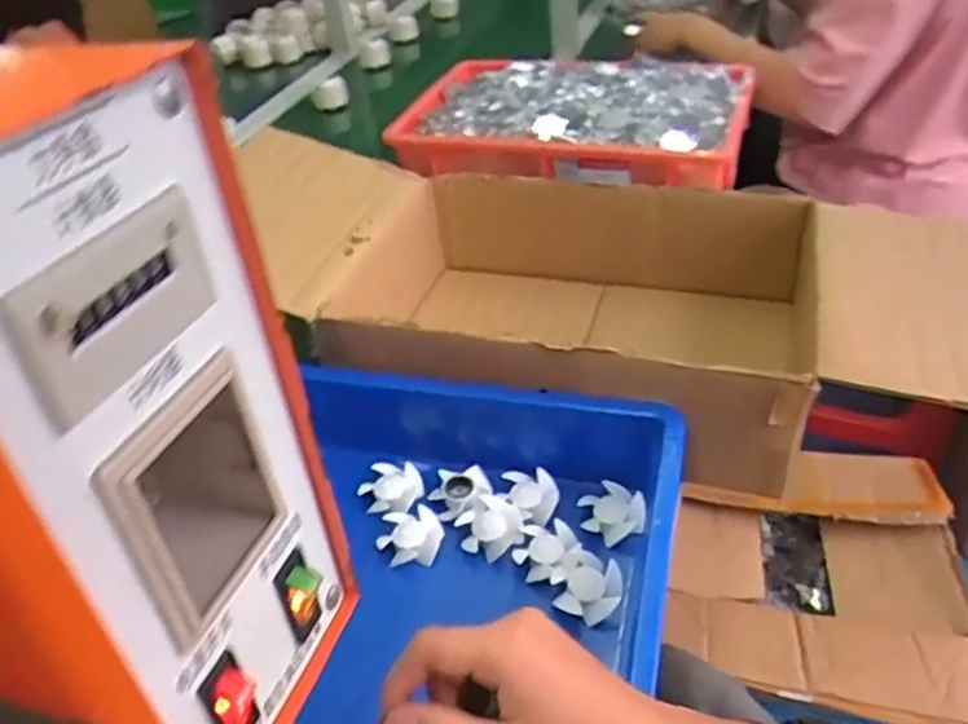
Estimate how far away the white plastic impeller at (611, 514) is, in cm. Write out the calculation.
Edge pixels: (576, 505), (646, 505)
Real size ~ 5.0 cm
Apparent size = 646 - 576 = 70 px
Focal length ~ 790 px
Distance = focal length * real size / apparent size = 790 * 5.0 / 70 = 56.4 cm
